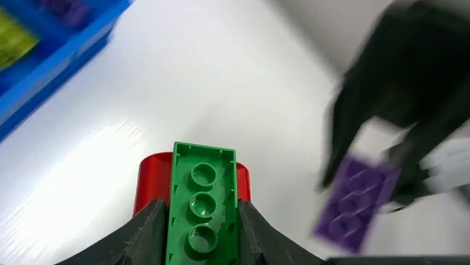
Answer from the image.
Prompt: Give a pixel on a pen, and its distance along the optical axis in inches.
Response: no pen in this image

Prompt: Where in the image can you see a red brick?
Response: column 150, row 185

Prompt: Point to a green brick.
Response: column 201, row 214

